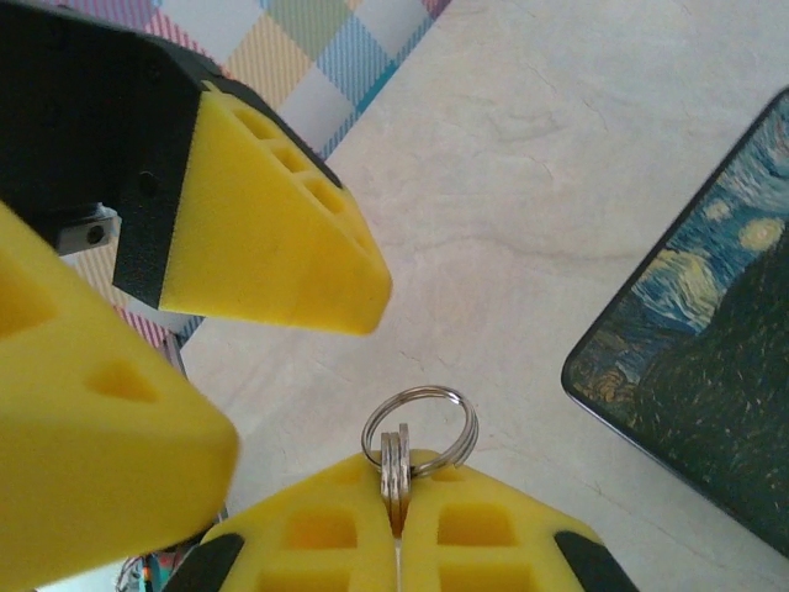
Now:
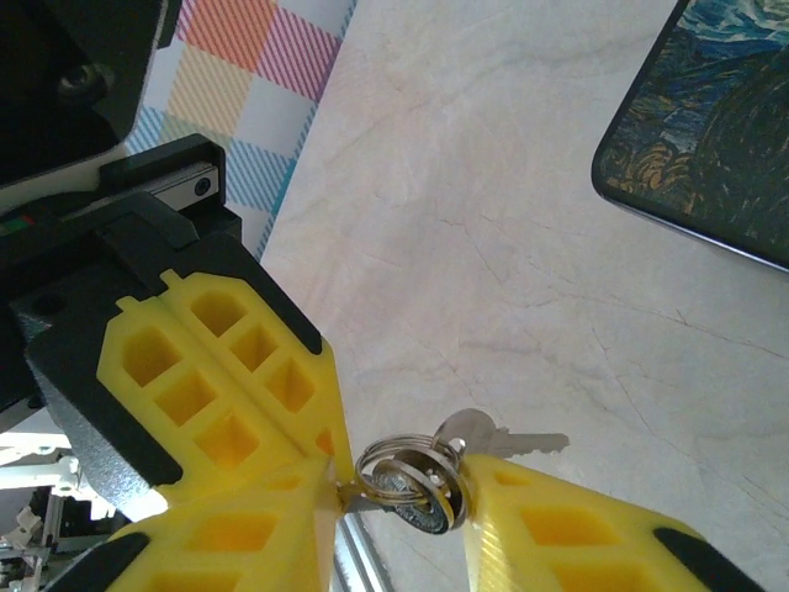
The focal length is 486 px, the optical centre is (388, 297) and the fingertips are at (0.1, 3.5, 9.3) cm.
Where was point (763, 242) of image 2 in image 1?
[679, 463]
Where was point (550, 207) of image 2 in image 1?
[500, 368]
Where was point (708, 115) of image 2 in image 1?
[648, 361]
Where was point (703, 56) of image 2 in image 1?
[647, 318]
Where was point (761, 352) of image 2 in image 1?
[654, 528]
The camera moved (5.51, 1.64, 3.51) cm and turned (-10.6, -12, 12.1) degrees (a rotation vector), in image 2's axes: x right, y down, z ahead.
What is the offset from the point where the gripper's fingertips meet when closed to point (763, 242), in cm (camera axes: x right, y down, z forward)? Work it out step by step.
In image 1: (679, 463)
Lens distortion: small
Without the rotation = (679, 463) rotated by (10.6, 12, -12.1) degrees = (849, 304)
Disparity in x = 849 − 763 = 86 px
Pixels from centre = 849 − 388 = 461 px
Depth = (focal length × move right − pixels from centre × move ahead) ÷ disparity = (486 × 5.51 − 461 × 3.51) ÷ 86 = (2677.86 − 1618.11) ÷ 86 = 1059.75 ÷ 86 = 12.3 cm
Right of the camera = (x − centre x) × depth ÷ focal length = (763 − 388) × 12.3 ÷ 486 = 9.5 cm
Down from the camera = (y − centre y) × depth ÷ focal length = (242 − 297) × 12.3 ÷ 486 = -1.4 cm
Offset = (right, down, depth) − fingertips = (9.5, -1.4, 12.3) − (0.1, 3.5, 9.3) = (9.4, -4.9, 3.0) cm
Between the fingers? no
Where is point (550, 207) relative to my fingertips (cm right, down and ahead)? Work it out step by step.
In image 1: (500, 368)
Lens distortion: small
Without the rotation = (500, 368) rotated by (10.6, 12, -12.1) degrees = (617, 242)
Disparity in x = 617 − 550 = 67 px
Pixels from centre = 617 − 388 = 229 px
Depth = (focal length × move right − pixels from centre × move ahead) ÷ disparity = (486 × 5.51 − 229 × 3.51) ÷ 67 = (2677.86 − 803.79) ÷ 67 = 1874.07 ÷ 67 = 28.0 cm
Right of the camera = (x − centre x) × depth ÷ focal length = (550 − 388) × 28.0 ÷ 486 = 9.3 cm
Down from the camera = (y − centre y) × depth ÷ focal length = (207 − 297) × 28.0 ÷ 486 = -5.2 cm
Offset = (right, down, depth) − fingertips = (9.3, -5.2, 28.0) − (0.1, 3.5, 9.3) = (9.2, -8.7, 18.7) cm
Between the fingers? no
